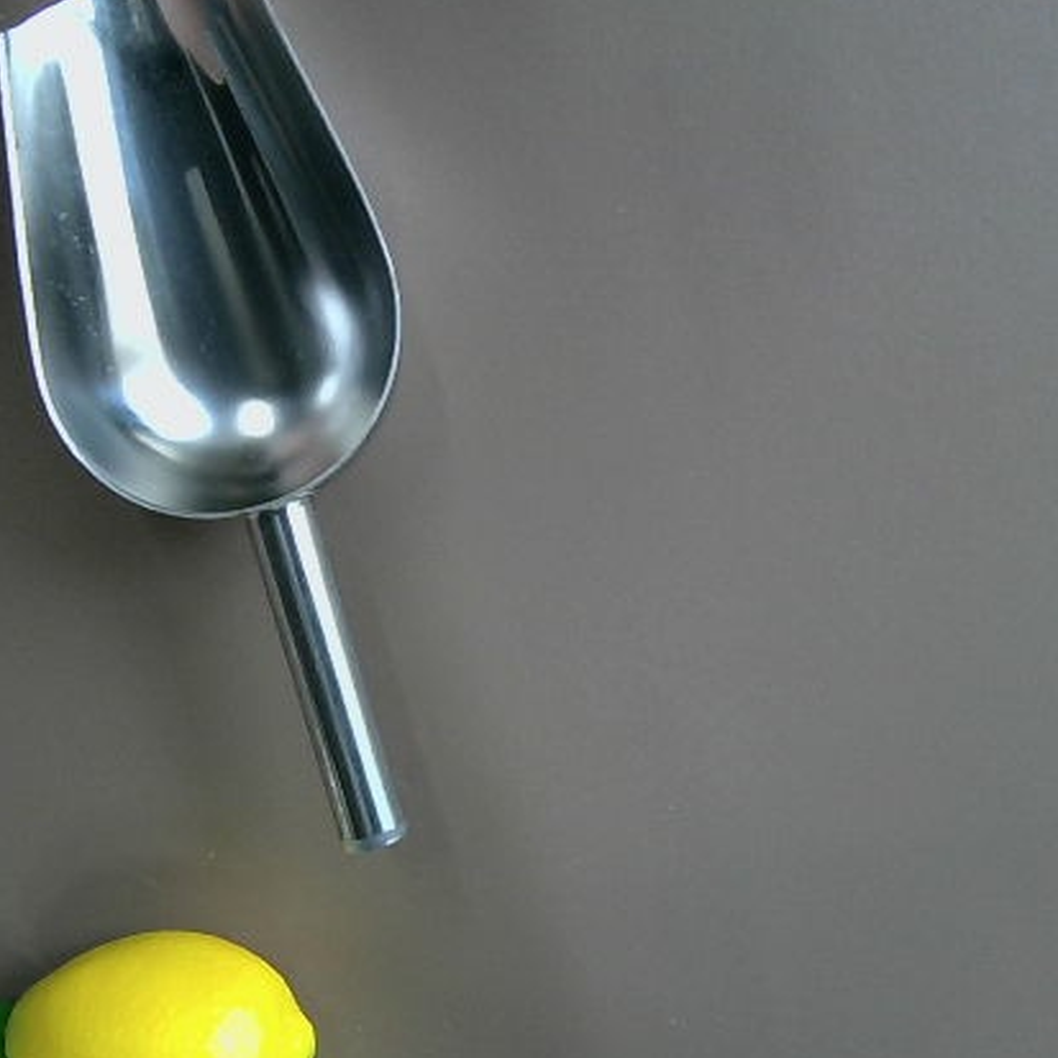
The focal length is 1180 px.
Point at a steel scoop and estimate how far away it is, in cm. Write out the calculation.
Location: (206, 262)
Opposite edges: (63, 435), (388, 391)
Size in the image = sqrt((388 - 63)^2 + (435 - 391)^2) = 328 px
Actual size: about 8.6 cm
Depth = focal length * actual size / size in the image = 1180 * 8.6 / 328 = 30.9 cm
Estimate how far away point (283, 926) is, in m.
0.390
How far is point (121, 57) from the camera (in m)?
0.311
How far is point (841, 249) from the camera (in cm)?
32.7
